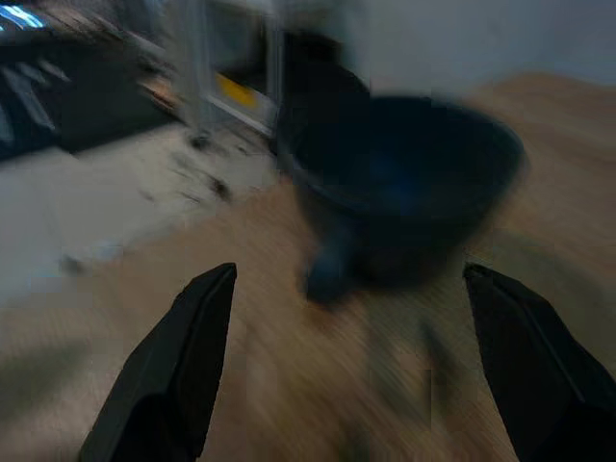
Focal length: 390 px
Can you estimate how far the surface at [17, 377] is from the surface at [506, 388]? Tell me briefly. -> ~16.4 cm
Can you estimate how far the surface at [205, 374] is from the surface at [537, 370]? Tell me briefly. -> ~6.6 cm
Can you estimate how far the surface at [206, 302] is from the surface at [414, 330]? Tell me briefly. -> ~10.2 cm
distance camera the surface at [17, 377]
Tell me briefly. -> It's roughly 14.5 cm from the lens.
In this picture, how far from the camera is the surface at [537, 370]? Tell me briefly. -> The depth is 7.4 cm.
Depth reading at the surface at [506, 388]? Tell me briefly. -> Close to 8.6 cm.
